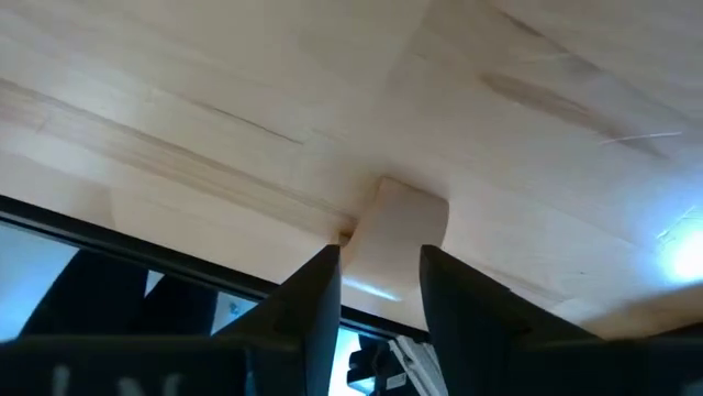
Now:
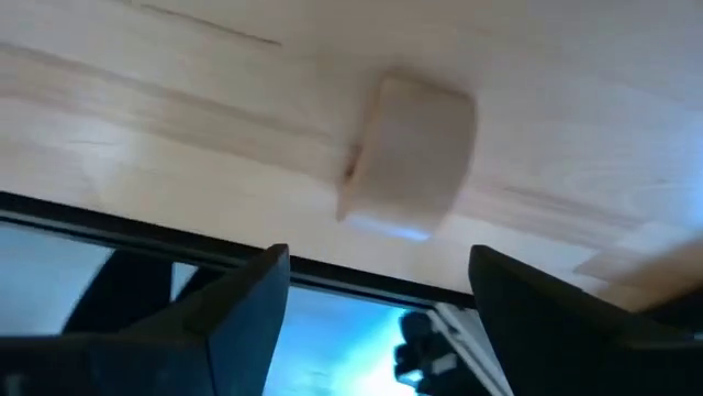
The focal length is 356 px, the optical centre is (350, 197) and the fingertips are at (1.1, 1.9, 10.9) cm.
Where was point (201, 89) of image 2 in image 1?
[219, 156]
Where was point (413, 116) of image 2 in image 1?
[402, 209]
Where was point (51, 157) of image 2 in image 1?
[73, 182]
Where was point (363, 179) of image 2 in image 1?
[361, 241]
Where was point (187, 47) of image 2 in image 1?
[220, 129]
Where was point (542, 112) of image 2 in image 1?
[499, 217]
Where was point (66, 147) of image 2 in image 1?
[90, 177]
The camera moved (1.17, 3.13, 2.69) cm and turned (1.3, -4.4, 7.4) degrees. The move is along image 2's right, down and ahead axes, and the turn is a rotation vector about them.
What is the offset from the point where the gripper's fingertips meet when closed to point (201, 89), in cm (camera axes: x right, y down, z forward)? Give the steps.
Same point in image 1: (219, 156)
Lens distortion: small
Corrected for the turn = (219, 156) rotated by (-1.3, 4.4, -7.4) degrees = (246, 180)
Parallax in y = 180 - 89 = 91 px
Pixels from centre = 180 - 197 = -17 px
Depth = (focal length * move down - pixels from centre * move ahead) / parallax = (356 * 3.13 - (-17) * 2.69) / 91 = (1114.28 - (-45.73)) / 91 = 1160.01 / 91 = 12.7 cm
Right of the camera = (x - centre x) * depth / focal length = (201 - 350) * 12.7 / 356 = -5.3 cm
Down from the camera = (y - centre y) * depth / focal length = (89 - 197) * 12.7 / 356 = -3.9 cm
Offset = (right, down, depth) - fingertips = (-5.3, -3.9, 12.7) - (1.1, 1.9, 10.9) = (-6.4, -5.8, 1.8) cm
Between the fingers? no
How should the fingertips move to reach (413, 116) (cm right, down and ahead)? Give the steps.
Same point in image 1: (402, 209)
Lens distortion: small
Corrected for the turn = (402, 209) rotated by (-1.3, 4.4, -7.4) degrees = (432, 209)
Parallax in y = 209 - 116 = 93 px
Pixels from centre = 209 - 197 = 12 px
Depth = (focal length * move down - pixels from centre * move ahead) / parallax = (356 * 3.13 - 12 * 2.69) / 93 = (1114.28 - 32.28) / 93 = 1082 / 93 = 11.6 cm
Right of the camera = (x - centre x) * depth / focal length = (413 - 350) * 11.6 / 356 = 2.1 cm
Down from the camera = (y - centre y) * depth / focal length = (116 - 197) * 11.6 / 356 = -2.6 cm
Offset = (right, down, depth) - fingertips = (2.1, -2.6, 11.6) - (1.1, 1.9, 10.9) = (1.0, -4.5, 0.7) cm
Between the fingers? no
